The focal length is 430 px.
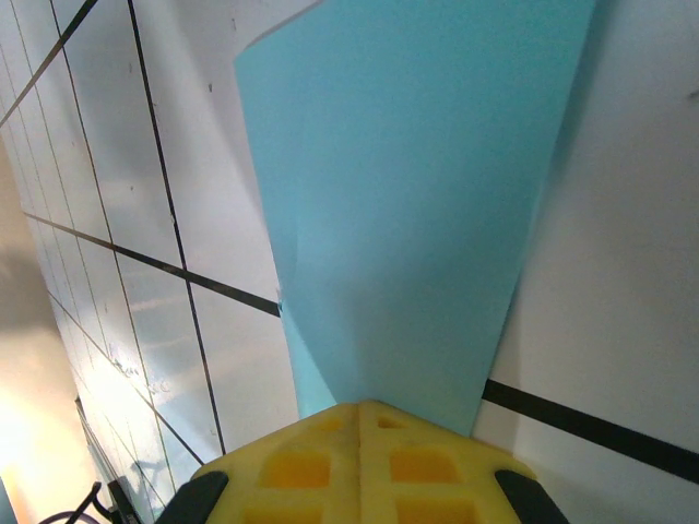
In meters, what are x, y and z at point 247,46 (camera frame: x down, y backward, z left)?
(-0.048, -0.093, 0.022)

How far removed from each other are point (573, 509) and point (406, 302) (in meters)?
0.039

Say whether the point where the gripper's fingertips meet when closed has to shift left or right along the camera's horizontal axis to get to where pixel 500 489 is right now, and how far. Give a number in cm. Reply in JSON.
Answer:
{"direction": "right", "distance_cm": 1.9}

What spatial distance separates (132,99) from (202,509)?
5.70 inches

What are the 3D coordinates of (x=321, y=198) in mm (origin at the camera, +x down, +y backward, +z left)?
(-14, -86, 5)

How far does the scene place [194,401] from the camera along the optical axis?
189 mm

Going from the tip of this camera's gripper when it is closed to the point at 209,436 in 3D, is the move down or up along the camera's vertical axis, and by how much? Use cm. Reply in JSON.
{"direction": "down", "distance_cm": 3.9}

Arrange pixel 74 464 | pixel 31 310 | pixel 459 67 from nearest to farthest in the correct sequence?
pixel 459 67
pixel 31 310
pixel 74 464

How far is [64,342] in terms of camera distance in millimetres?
557

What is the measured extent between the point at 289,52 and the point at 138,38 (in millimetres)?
83

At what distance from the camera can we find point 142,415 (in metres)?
0.289

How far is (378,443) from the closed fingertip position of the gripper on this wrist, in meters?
0.023

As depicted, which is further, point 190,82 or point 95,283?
point 95,283

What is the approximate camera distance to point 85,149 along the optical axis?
21.9cm

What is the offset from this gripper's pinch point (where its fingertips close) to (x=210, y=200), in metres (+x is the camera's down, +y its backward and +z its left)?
(-0.054, -0.033, 0.043)

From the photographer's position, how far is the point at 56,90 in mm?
235

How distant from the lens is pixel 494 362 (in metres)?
0.066

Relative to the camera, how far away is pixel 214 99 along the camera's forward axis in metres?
0.109

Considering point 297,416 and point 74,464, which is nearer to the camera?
point 297,416

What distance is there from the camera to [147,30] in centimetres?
12.8

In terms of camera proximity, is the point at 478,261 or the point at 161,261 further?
the point at 161,261

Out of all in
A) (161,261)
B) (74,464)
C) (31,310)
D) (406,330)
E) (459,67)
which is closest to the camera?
(459,67)

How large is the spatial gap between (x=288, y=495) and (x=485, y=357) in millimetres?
35

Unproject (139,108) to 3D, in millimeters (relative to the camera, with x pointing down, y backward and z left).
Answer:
(-55, -149, 73)

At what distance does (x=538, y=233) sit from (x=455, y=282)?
15 millimetres

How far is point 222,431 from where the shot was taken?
0.566ft

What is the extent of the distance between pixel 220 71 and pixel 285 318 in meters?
0.062
